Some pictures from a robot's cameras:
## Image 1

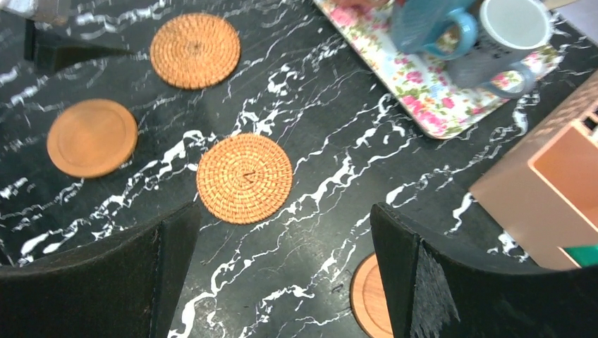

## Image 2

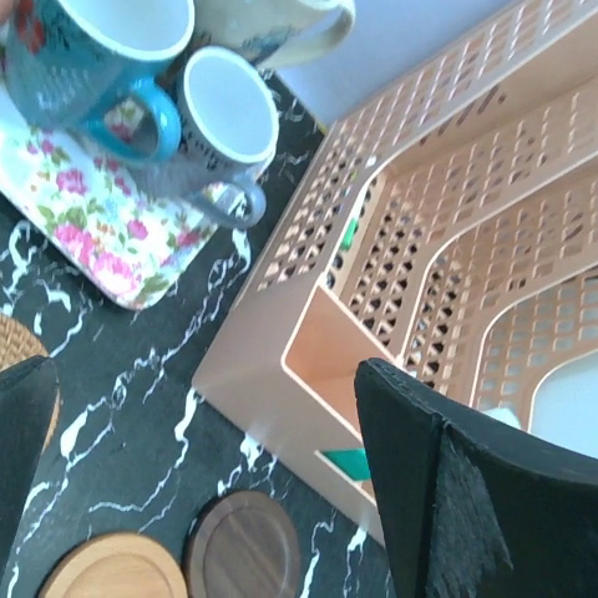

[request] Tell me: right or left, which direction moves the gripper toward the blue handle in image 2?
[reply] left
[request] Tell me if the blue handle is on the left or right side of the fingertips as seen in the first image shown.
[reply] right
